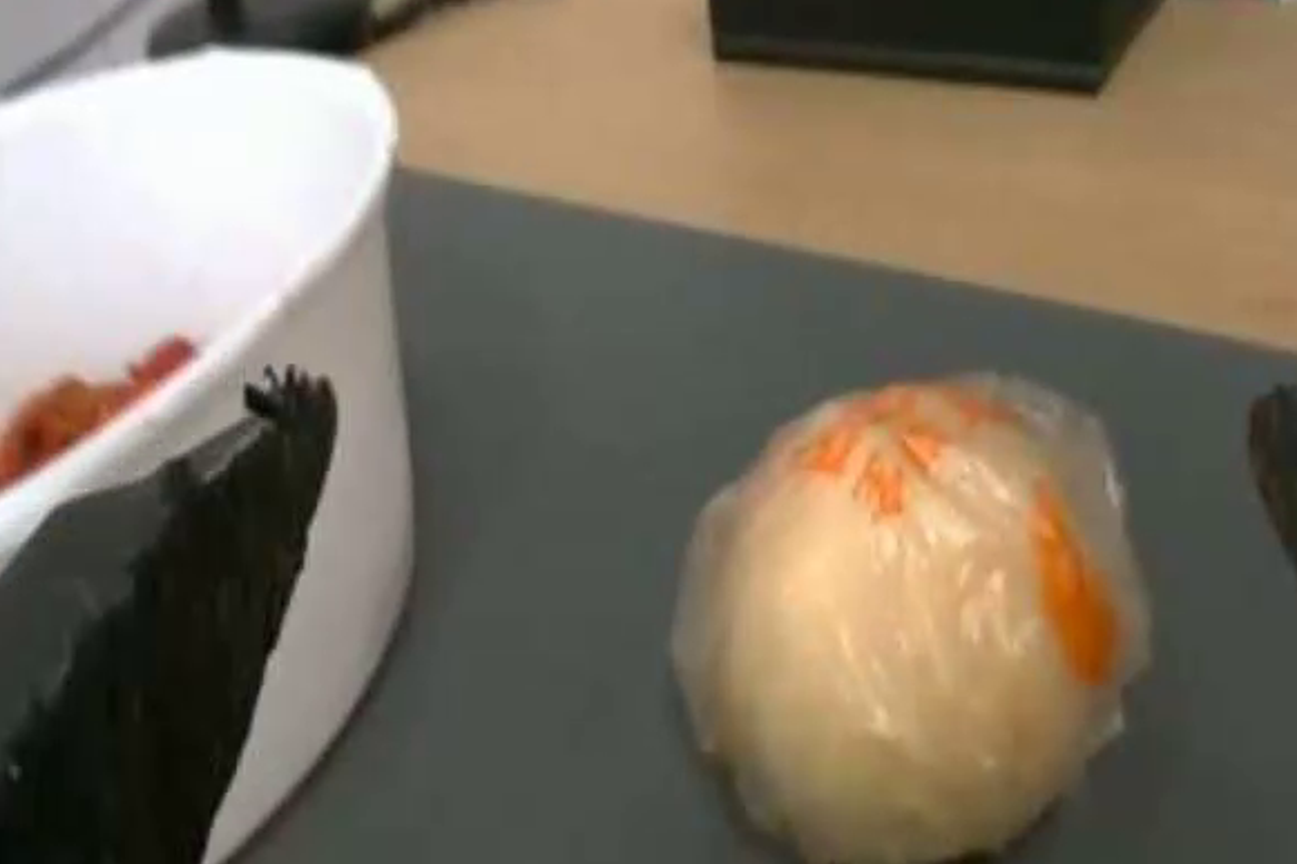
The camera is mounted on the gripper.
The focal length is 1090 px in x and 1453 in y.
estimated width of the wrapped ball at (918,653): 9.8 centimetres.
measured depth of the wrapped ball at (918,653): 19.8 centimetres.
